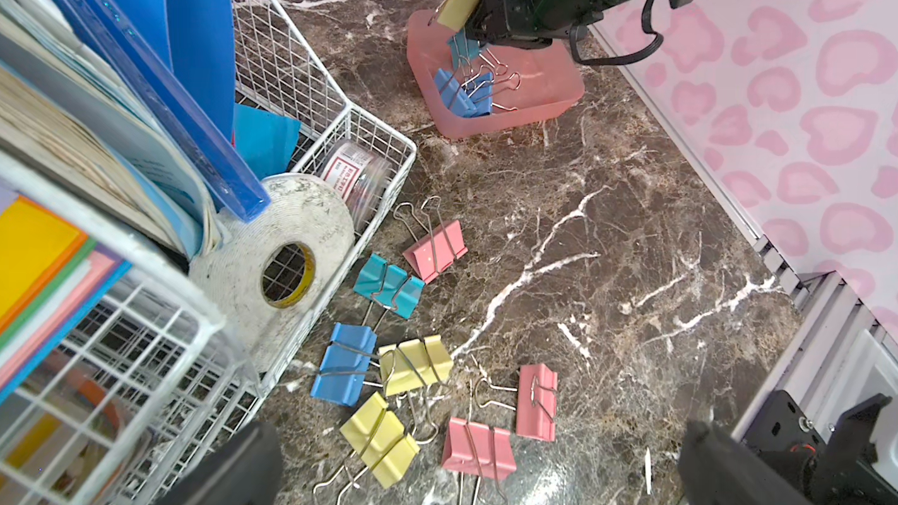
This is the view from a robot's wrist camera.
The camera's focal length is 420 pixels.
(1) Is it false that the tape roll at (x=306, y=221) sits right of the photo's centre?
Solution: Yes
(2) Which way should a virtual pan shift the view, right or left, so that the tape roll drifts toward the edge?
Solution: Right
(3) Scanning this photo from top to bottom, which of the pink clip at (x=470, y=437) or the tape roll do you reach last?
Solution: The pink clip
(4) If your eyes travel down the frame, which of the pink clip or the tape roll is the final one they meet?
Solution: The pink clip
